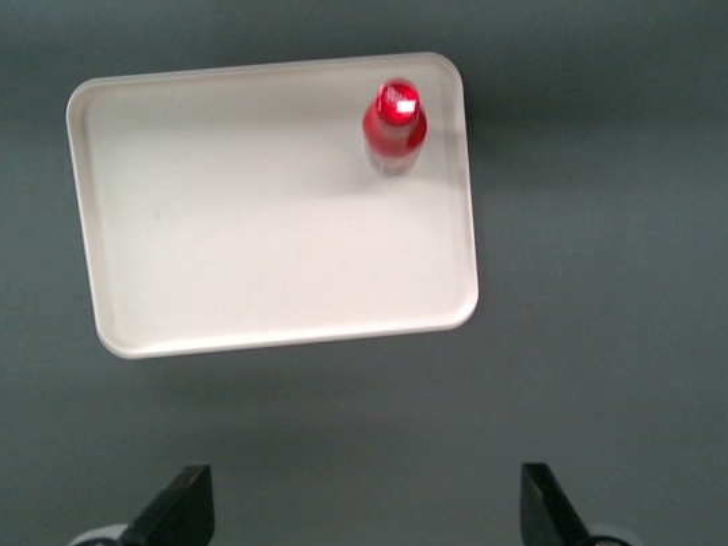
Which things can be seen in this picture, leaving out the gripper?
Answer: A pale tray and a small bottle with a red cap are on a dark grey surface.
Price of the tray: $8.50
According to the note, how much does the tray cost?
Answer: The tray costs $8.50.
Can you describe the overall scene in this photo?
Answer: A rounded rectangular tray in a pale, whitish colour lies on a plain dark grey surface, with a small red-capped bottle standing in its upper right part. Two black gripper fingers poke in at the bottom edge of the view.
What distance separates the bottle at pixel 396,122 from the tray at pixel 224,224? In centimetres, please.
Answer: 22.7 centimeters
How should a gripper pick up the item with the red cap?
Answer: Close the fingers gently around its sides and lift it straight up so it doesn't tip over.
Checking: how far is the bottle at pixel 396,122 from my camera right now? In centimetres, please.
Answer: 35.6 centimeters
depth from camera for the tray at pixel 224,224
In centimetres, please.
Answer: 51.2 centimeters
